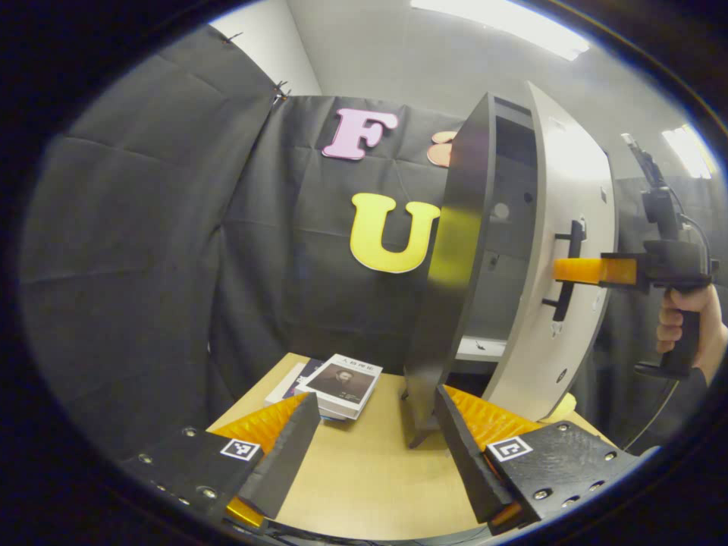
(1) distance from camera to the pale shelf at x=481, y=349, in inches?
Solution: 18.4 inches
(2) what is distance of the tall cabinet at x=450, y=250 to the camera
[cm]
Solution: 55.9 centimetres
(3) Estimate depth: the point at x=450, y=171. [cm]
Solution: 67.7 centimetres
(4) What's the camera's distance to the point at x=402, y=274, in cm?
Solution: 98.3 centimetres
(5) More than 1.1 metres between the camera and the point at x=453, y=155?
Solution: Nope
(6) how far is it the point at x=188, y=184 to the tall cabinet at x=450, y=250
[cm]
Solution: 93.0 centimetres
